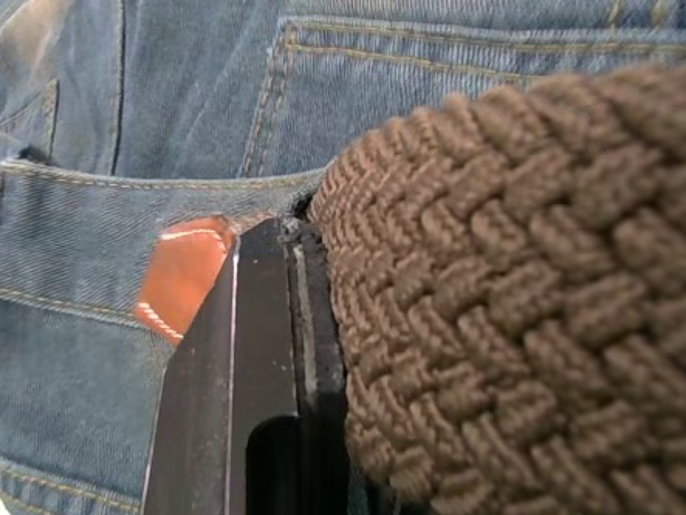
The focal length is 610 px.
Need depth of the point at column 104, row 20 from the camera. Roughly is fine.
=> approx. 21 cm
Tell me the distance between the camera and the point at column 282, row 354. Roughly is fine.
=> approx. 6 cm
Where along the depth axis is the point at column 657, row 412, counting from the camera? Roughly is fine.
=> approx. 5 cm
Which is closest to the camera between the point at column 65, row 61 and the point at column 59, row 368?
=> the point at column 59, row 368
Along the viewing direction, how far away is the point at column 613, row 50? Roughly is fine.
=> approx. 10 cm
